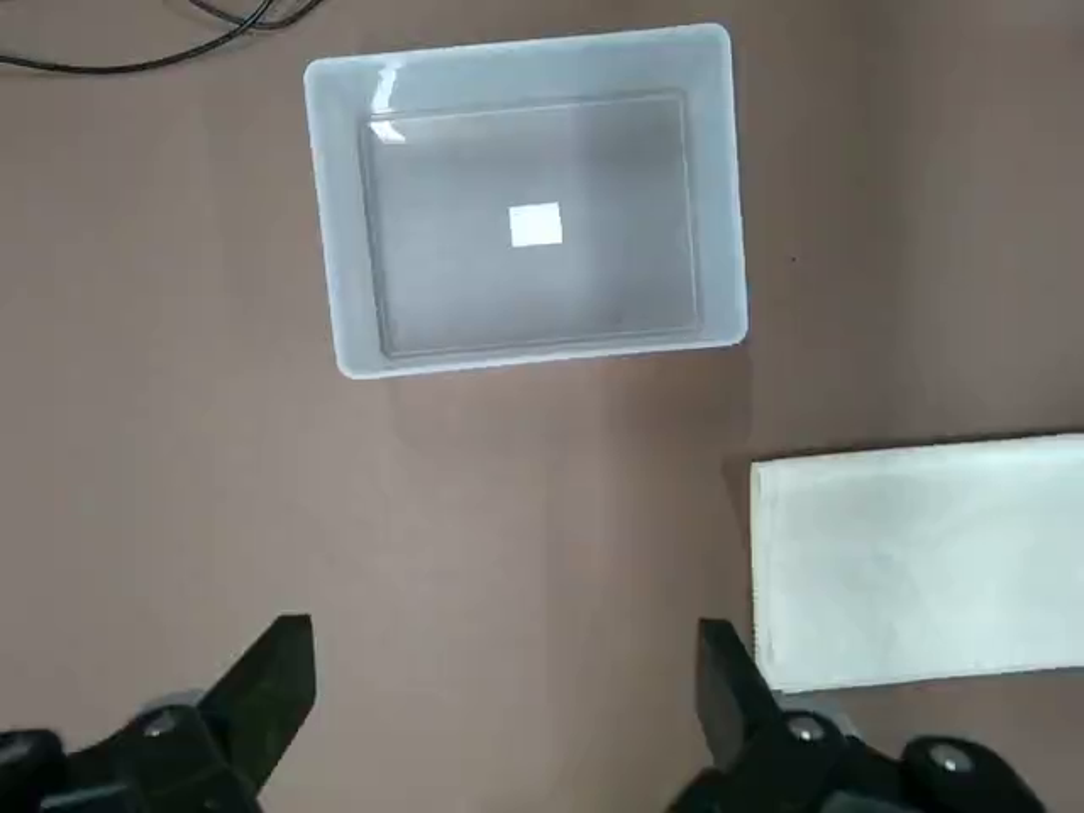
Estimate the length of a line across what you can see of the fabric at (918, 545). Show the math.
Actual size ≈ 22.8 cm
Edge pixels: (911, 450), (930, 677)
Size in the image = sqrt((930 - 911)^2 + (677 - 450)^2) = 228 px
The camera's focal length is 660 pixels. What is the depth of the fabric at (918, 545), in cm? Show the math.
Depth = focal length * actual size / size in the image = 660 * 22.8 / 228 = 66.0 cm
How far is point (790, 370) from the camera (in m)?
0.62
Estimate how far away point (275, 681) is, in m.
0.12
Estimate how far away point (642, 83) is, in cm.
58.1
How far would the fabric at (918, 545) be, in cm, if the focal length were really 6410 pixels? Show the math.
Depth = focal length * actual size / size in the image = 6410 * 22.8 / 228 = 641.0 cm
